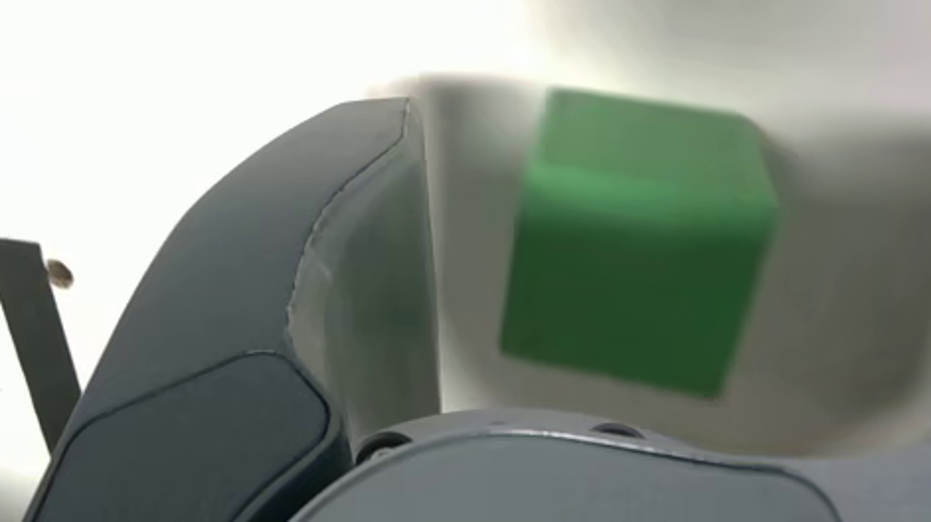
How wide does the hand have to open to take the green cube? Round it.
The green cube: about 0.04 metres.

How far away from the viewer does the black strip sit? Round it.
Somewhere near 0.22 metres.

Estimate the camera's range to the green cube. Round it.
I'd estimate 0.12 metres.

